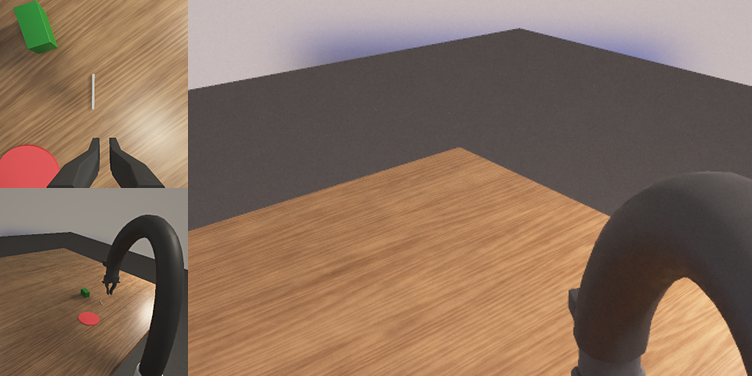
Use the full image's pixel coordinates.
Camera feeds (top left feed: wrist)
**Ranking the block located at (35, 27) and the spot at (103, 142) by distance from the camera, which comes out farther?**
The spot at (103, 142)

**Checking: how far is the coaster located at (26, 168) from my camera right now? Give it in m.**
~0.223 m

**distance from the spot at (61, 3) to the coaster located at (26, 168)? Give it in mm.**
~258 mm

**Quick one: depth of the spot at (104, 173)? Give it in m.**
~0.226 m

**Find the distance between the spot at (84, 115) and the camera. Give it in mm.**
~217 mm

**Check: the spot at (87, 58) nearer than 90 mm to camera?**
No

